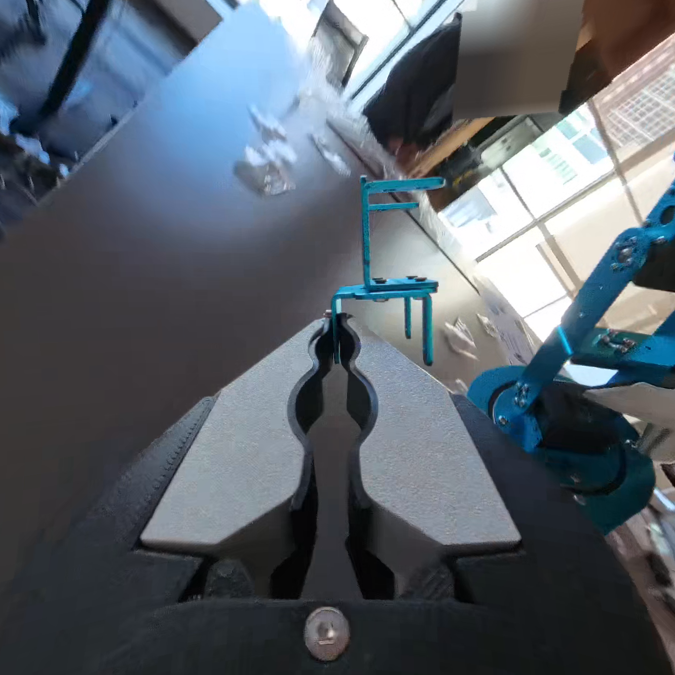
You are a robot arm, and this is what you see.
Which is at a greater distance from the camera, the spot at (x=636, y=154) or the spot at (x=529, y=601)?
The spot at (x=636, y=154).
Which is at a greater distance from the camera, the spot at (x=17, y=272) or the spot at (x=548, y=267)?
The spot at (x=548, y=267).
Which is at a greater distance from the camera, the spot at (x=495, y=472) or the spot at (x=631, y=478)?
The spot at (x=631, y=478).
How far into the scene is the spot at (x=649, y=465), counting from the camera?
24.7 cm.
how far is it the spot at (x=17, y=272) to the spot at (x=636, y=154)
472.7 cm.
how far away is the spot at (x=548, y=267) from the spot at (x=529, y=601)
520.6 cm.
